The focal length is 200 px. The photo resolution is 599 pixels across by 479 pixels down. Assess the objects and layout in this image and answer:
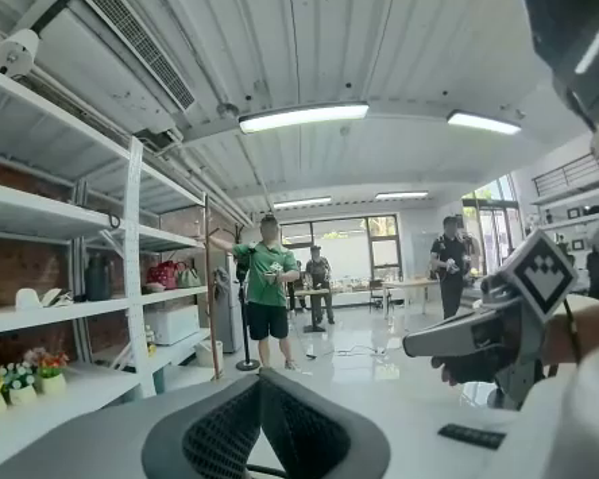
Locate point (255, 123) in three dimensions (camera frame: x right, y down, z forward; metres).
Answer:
(-0.358, -1.070, 1.753)

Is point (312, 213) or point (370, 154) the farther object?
point (312, 213)

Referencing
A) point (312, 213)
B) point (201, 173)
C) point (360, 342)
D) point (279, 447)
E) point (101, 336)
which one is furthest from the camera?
point (312, 213)

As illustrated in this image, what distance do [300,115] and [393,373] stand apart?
2601 mm

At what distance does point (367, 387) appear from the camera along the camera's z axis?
1.541m

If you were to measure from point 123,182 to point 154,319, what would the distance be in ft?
3.483

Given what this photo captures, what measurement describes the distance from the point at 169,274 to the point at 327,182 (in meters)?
3.358

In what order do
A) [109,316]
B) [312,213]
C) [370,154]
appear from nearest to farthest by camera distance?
[109,316]
[370,154]
[312,213]

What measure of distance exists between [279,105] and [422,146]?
244.5cm

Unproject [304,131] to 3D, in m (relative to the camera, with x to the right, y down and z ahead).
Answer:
(0.097, -1.419, 2.625)

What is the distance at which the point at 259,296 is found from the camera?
1790 mm

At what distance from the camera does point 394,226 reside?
216.82 inches

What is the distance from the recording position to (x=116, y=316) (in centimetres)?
116.9

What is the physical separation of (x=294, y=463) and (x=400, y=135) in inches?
141.18

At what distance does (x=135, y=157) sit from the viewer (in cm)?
94.6

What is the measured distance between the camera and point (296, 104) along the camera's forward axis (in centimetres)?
211.1

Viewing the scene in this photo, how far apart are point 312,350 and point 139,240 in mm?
2459

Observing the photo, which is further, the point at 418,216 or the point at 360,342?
the point at 418,216

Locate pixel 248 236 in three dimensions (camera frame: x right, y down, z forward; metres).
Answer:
(-1.272, -0.088, 5.082)

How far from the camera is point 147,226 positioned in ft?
5.636

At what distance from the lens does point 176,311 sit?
1.280 meters

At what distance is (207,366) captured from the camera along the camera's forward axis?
63.89 inches

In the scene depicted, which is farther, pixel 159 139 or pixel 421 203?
pixel 421 203
